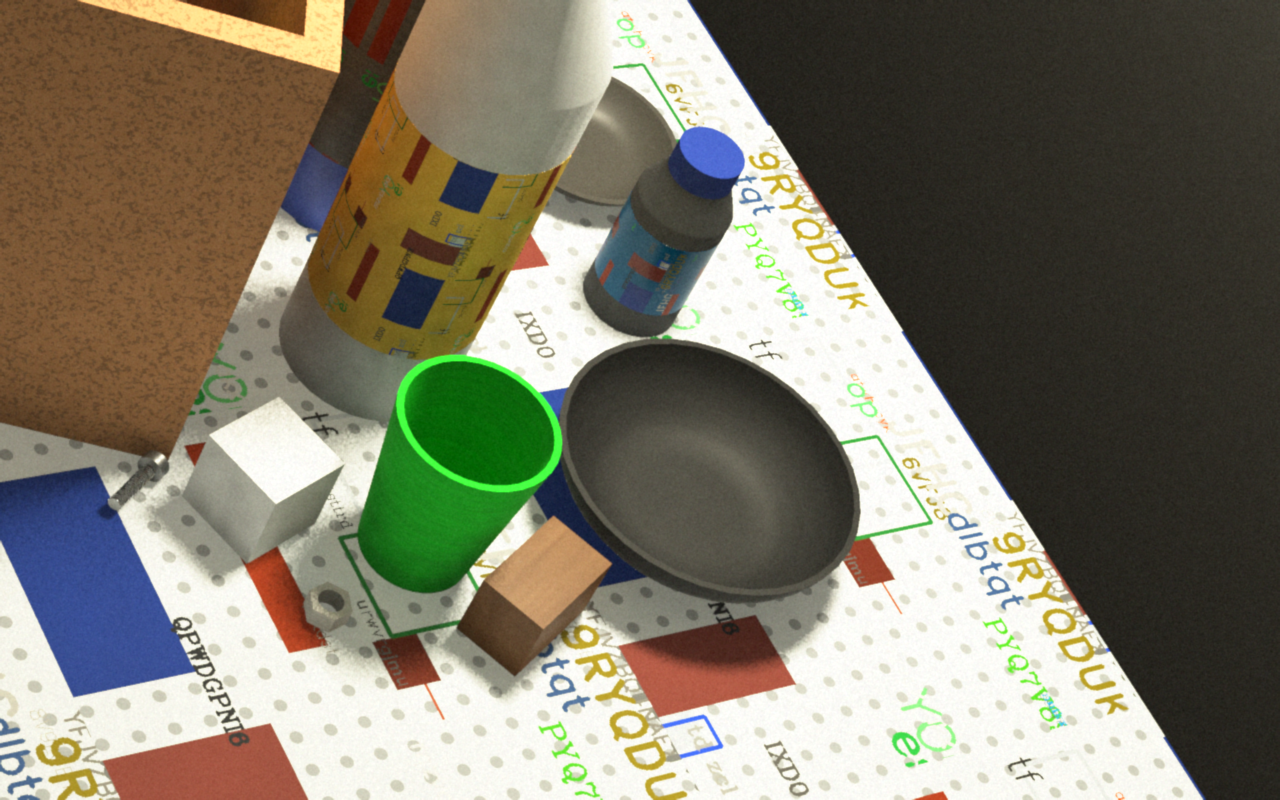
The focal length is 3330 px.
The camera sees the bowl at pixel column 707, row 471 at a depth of 1.4 meters.
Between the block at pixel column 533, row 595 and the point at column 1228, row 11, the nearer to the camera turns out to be the block at pixel column 533, row 595.
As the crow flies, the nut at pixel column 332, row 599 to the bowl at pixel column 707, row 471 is 0.2 meters.
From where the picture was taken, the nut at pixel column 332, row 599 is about 1.3 meters away.
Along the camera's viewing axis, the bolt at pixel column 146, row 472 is 1.3 meters out.
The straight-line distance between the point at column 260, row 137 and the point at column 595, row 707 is 0.3 meters.
